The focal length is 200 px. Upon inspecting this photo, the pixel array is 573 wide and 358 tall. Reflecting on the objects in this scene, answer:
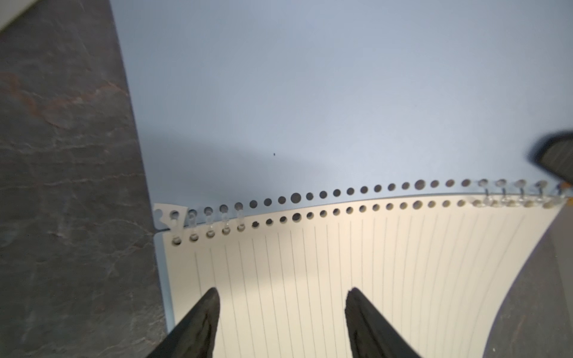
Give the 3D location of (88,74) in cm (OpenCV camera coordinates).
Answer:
(-11.6, -5.9, 11.8)

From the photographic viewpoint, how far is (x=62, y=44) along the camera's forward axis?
0.115 metres

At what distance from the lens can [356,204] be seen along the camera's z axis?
0.136 meters

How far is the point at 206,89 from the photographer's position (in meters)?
0.125

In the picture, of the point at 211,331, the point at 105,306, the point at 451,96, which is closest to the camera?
the point at 211,331

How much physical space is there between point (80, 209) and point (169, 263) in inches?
2.13

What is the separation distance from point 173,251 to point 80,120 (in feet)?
0.290

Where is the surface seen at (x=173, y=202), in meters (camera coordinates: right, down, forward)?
(-0.071, 0.013, 0.127)

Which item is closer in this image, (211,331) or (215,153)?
(211,331)

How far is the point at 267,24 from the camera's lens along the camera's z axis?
120 mm

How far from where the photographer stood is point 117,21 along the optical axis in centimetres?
12.8

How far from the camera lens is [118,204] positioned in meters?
0.116

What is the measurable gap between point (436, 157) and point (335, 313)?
0.128 metres

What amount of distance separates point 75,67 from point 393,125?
0.196 m

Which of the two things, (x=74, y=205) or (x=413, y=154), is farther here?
(x=413, y=154)

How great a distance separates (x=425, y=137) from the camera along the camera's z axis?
13.6cm

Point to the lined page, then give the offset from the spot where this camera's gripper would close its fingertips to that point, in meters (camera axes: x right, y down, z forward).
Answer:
[309, 263], offset (0.018, 0.005, 0.048)

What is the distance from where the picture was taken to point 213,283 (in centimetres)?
13.1
